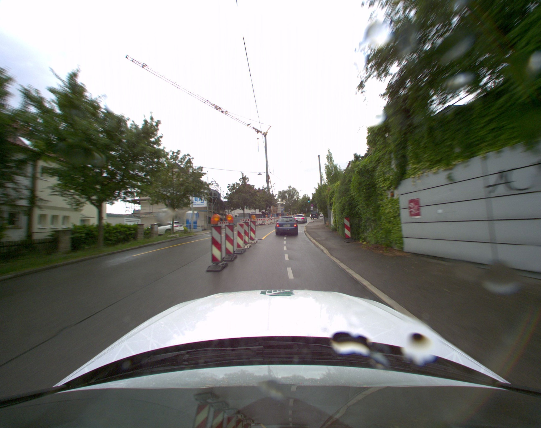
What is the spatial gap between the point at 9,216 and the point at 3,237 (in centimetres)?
210

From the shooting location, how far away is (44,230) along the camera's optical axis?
37.9 feet

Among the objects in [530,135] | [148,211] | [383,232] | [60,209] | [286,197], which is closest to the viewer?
[530,135]

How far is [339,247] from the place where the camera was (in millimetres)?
8711

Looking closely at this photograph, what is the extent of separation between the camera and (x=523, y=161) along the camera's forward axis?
12.2 ft

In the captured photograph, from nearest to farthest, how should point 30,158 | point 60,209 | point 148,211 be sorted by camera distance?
point 30,158, point 60,209, point 148,211

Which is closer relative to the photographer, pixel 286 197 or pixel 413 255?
pixel 413 255

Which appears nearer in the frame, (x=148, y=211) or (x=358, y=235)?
(x=358, y=235)

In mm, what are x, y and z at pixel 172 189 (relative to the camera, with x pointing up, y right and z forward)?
(1748, -7794, 15567)

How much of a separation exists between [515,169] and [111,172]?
14166 mm

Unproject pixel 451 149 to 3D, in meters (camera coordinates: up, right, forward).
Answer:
(1.58, 4.48, 5.12)

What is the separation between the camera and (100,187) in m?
9.91

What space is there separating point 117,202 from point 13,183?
12.6 ft

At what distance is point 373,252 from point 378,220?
4.96 ft

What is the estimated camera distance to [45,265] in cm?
660

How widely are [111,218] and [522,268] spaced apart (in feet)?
88.8

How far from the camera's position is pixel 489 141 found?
170 inches

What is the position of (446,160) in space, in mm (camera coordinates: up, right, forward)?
(1325, 4406, 5165)

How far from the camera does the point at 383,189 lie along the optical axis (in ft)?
25.5

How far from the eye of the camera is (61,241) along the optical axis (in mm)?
11093

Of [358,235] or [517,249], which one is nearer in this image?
[517,249]

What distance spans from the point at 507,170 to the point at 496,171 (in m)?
0.16

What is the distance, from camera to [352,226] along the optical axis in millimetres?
10235
